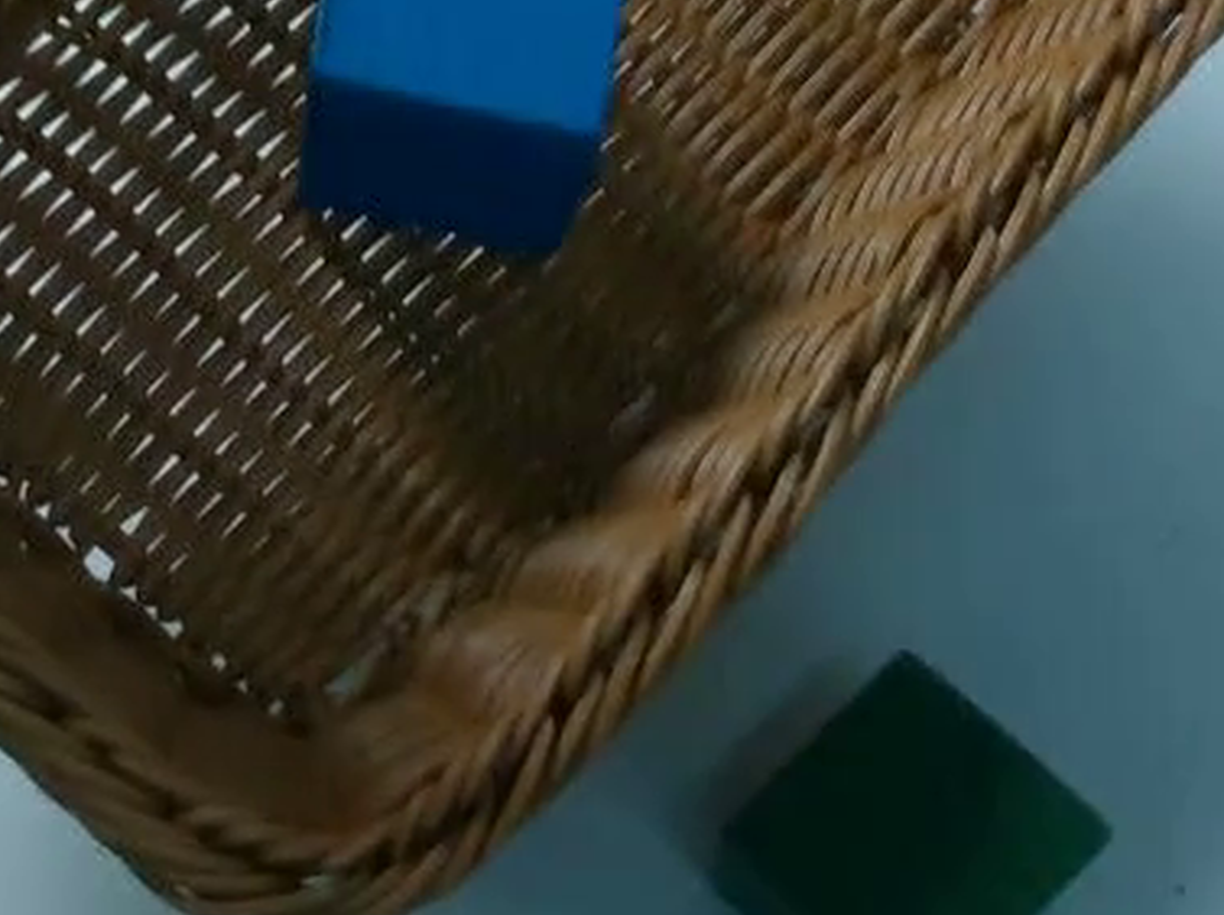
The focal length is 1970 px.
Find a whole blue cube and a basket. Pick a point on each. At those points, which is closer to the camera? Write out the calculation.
Whole blue cube: at (469, 24), depth ≈ 26.9 cm
Basket: at (297, 527), depth ≈ 37.1 cm
Comparison: 26.9 < 37.1
Closer to the camera: whole blue cube
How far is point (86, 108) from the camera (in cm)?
37.5
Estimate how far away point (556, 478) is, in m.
0.380
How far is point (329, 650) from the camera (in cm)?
37.0
